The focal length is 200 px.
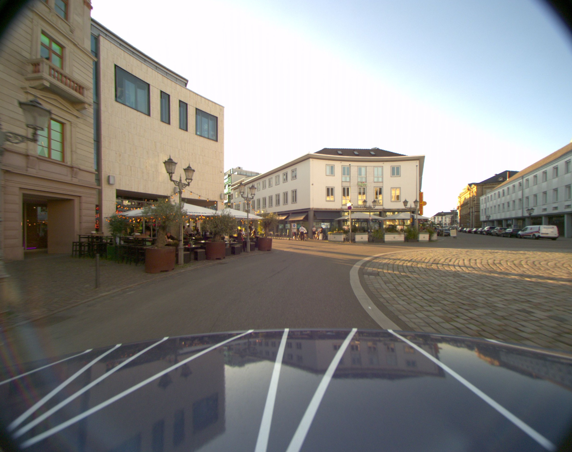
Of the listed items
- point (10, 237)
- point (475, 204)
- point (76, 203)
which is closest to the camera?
point (10, 237)

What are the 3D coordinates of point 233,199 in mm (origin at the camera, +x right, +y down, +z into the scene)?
(-15583, -8242, 58396)

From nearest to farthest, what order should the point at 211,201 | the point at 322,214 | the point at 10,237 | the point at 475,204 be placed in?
the point at 10,237 → the point at 211,201 → the point at 322,214 → the point at 475,204

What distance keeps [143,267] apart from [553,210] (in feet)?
171

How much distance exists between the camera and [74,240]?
11.3 m

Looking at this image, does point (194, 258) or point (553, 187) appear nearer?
point (194, 258)

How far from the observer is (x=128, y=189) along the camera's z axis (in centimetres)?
1428

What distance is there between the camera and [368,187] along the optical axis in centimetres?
2844

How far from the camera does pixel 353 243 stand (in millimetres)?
20352

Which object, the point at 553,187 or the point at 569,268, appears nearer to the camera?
the point at 569,268

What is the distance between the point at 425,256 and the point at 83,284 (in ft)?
48.5

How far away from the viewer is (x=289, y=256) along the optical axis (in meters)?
12.0

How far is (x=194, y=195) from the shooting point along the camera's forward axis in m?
18.5

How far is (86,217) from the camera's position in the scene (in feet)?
38.6

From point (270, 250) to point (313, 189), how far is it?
15.4 metres

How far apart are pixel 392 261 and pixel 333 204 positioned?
19.0m

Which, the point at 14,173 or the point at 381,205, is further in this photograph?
the point at 381,205

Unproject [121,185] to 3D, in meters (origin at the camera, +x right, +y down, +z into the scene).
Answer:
(-11.48, -2.93, 13.93)

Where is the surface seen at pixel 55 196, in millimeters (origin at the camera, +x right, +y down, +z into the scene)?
(-12007, -1667, 10405)

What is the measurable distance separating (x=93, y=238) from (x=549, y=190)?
56.0 m

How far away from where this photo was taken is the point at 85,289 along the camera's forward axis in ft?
19.1

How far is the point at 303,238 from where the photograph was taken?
23.8 metres

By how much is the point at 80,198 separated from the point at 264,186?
27947 millimetres
